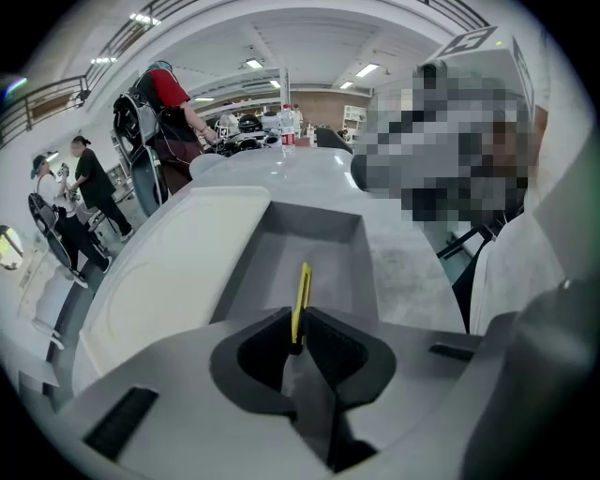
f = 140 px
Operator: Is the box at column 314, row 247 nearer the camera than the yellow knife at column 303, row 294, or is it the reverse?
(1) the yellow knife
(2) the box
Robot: 1
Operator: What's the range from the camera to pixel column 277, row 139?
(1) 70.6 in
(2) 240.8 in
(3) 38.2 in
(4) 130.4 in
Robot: 1
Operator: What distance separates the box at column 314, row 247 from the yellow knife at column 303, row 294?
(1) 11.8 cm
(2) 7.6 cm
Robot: 2
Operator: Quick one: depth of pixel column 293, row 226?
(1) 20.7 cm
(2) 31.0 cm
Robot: 1
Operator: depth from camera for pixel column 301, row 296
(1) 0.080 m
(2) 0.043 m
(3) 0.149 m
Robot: 3
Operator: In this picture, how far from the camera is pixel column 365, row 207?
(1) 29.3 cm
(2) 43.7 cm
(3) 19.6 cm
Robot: 1
